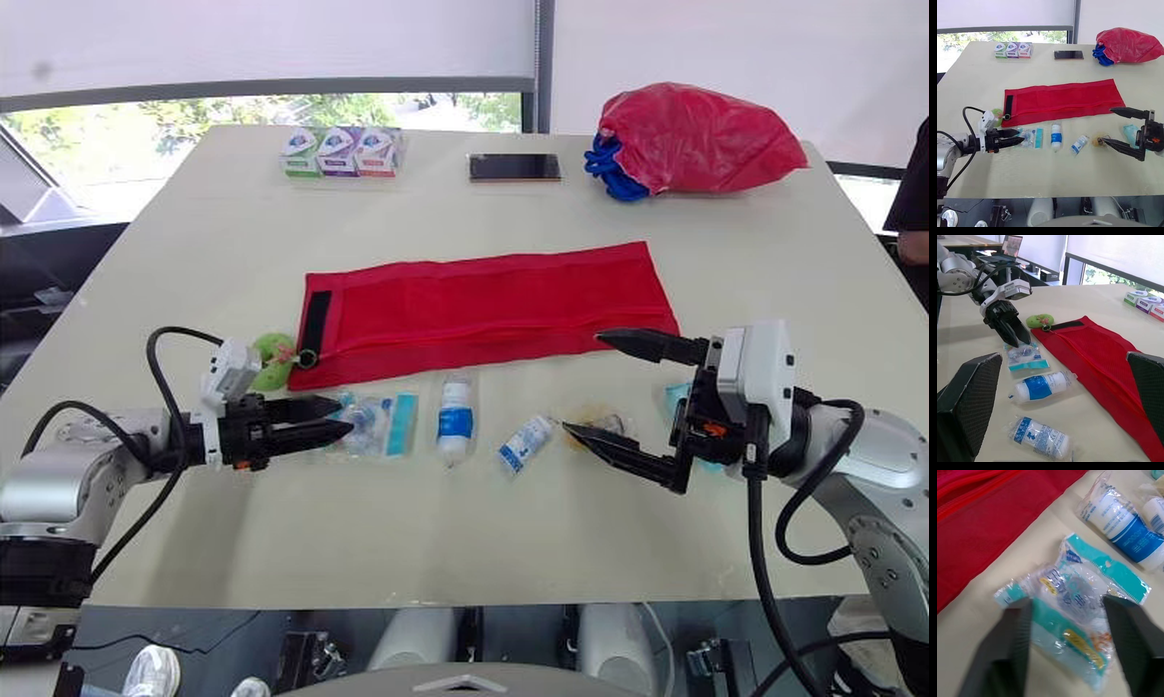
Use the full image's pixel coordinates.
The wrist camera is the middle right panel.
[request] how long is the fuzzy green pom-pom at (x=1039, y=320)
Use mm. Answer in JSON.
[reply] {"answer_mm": 75}
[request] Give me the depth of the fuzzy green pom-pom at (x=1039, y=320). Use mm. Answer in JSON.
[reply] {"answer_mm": 468}
